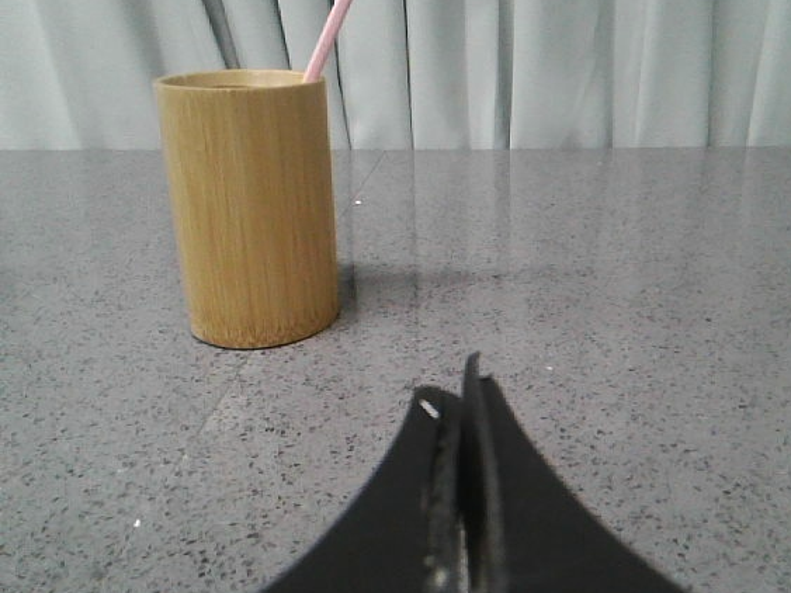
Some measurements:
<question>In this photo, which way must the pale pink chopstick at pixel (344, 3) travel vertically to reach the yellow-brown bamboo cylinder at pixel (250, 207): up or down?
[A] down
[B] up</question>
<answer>[A] down</answer>
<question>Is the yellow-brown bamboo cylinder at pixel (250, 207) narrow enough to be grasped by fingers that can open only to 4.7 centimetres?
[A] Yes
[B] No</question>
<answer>[B] No</answer>
